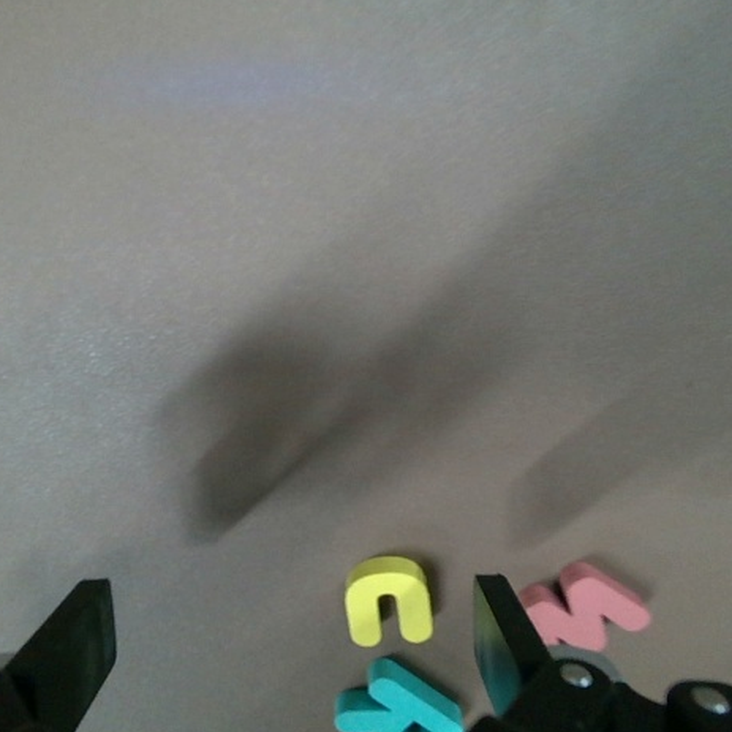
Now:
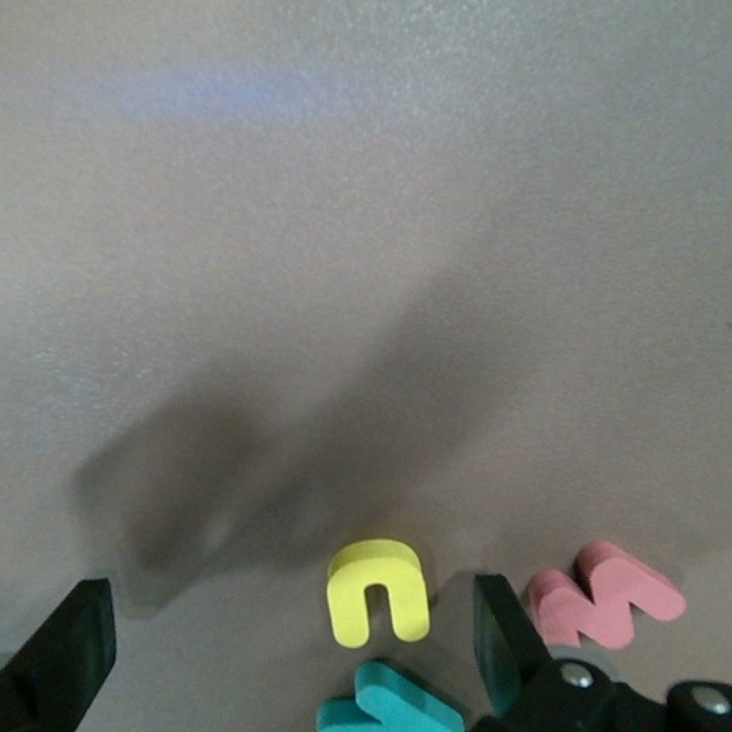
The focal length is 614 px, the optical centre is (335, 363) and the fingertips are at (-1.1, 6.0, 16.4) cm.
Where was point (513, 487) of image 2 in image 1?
[504, 515]
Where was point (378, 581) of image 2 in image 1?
[389, 591]
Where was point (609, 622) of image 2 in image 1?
[584, 631]
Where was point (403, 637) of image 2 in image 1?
[410, 639]
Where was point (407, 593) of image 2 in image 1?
[413, 603]
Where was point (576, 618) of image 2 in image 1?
[556, 627]
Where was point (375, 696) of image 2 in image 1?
[385, 687]
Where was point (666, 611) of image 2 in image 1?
[633, 623]
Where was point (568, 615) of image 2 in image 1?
[549, 624]
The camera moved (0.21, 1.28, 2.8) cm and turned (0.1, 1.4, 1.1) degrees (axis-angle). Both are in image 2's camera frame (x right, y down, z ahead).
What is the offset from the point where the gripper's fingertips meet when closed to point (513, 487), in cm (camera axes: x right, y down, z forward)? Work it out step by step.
Same point in image 1: (504, 515)
Lens distortion: small
Corrected for the turn = (504, 515) rotated by (-0.1, -1.4, -1.1) degrees = (491, 512)
Shift in y = 512 − 487 = 25 px
Pixels from centre = 512 − 363 = 149 px
Depth = (focal length × move down − pixels from centre × move ahead) ÷ shift = (614 × 1.28 − 149 × 2.8) ÷ 25 = (785.92 − 417.2) ÷ 25 = 368.72 ÷ 25 = 14.7 cm
Right of the camera = (x − centre x) × depth ÷ focal length = (513 − 335) × 14.7 ÷ 614 = 4.3 cm
Down from the camera = (y − centre y) × depth ÷ focal length = (487 − 363) × 14.7 ÷ 614 = 3.0 cm
From the fingertips = (right, down, depth) − fingertips = (4.3, 3.0, 14.7) − (-1.1, 6.0, 16.4) = (5.4, -3.0, -1.7) cm
Between the fingers? no
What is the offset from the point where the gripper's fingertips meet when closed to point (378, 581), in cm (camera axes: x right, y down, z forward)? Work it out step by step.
Same point in image 1: (389, 591)
Lens distortion: small
Corrected for the turn = (389, 591) rotated by (-0.1, -1.4, -1.1) degrees = (378, 591)
Shift in y = 591 − 581 = 10 px
Pixels from centre = 591 − 363 = 228 px
Depth = (focal length × move down − pixels from centre × move ahead) ÷ shift = (614 × 1.28 − 228 × 2.8) ÷ 10 = (785.92 − 638.4) ÷ 10 = 147.52 ÷ 10 = 14.8 cm
Right of the camera = (x − centre x) × depth ÷ focal length = (378 − 335) × 14.8 ÷ 614 = 1.0 cm
Down from the camera = (y − centre y) × depth ÷ focal length = (581 − 363) × 14.8 ÷ 614 = 5.3 cm
From the fingertips = (right, down, depth) − fingertips = (1.0, 5.3, 14.8) − (-1.1, 6.0, 16.4) = (2.1, -0.7, -1.6) cm
Between the fingers? maybe
